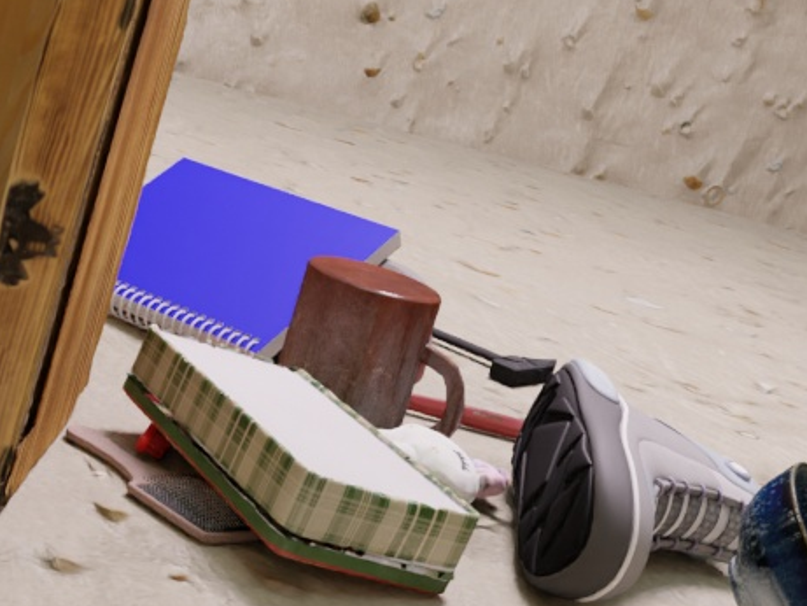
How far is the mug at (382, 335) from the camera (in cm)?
100.4
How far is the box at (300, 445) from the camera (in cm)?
84.4
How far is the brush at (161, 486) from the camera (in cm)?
83.1
